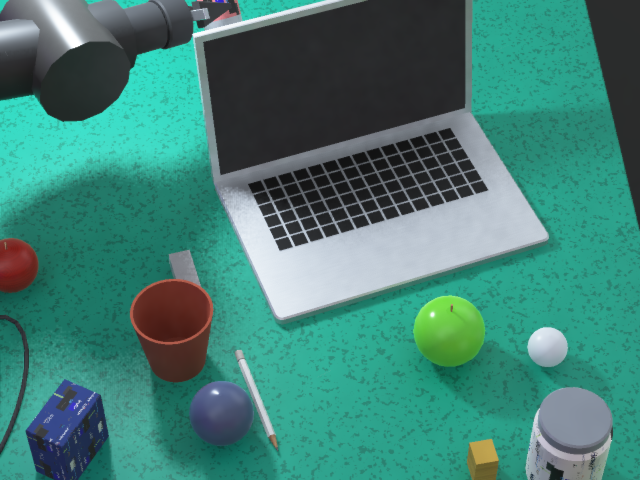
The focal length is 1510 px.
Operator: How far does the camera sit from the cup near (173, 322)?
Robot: 5.4 feet
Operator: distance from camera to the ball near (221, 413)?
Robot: 5.0 feet
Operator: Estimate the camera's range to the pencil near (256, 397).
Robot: 5.3 feet
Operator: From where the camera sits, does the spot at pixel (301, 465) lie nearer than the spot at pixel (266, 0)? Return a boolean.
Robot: true
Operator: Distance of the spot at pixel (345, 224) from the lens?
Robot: 5.8 feet
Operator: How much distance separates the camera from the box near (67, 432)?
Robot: 4.9 feet
